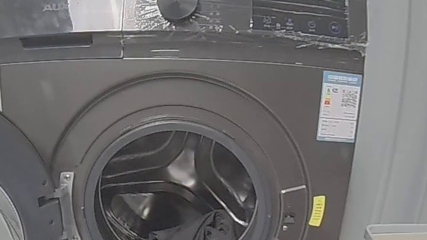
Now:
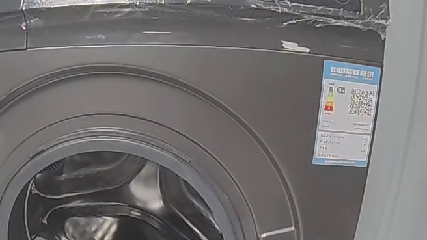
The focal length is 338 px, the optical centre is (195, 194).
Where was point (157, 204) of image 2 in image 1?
[190, 182]
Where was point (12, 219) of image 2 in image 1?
[97, 183]
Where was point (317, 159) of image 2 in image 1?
[319, 137]
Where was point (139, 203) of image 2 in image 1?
[176, 181]
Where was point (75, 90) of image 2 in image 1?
[155, 88]
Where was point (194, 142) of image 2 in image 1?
[237, 125]
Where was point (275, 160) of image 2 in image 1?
[291, 137]
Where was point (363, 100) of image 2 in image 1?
[350, 97]
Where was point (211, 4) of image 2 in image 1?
[251, 34]
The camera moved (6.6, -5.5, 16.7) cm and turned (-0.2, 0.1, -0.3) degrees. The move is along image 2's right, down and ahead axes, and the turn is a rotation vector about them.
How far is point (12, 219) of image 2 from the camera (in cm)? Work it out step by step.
Match in image 1: (97, 183)
Lens distortion: too large to triangulate
Estimated depth ≈ 40.6 cm
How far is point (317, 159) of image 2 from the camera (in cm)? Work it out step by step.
Match in image 1: (319, 137)
Lens distortion: too large to triangulate
Estimated depth ≈ 35.7 cm
